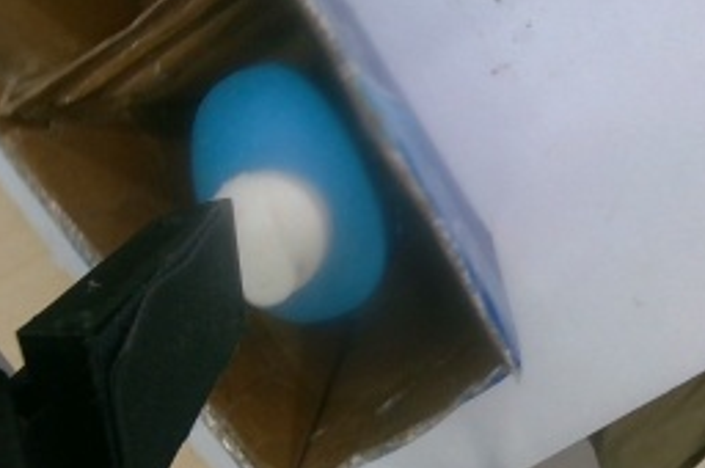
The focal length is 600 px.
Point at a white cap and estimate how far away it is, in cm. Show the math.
Location: (279, 207)
Edge pixels: (264, 170), (295, 290)
Span in pixels = sqrt((295 - 264)^2 + (290 - 170)^2) = 124 px
Actual span ≈ 3.2 cm
Distance = focal length * actual span / span in pixels = 600 * 3.2 / 124 = 15.5 cm
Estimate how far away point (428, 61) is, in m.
0.334
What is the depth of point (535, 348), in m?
0.361
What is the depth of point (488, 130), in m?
0.340
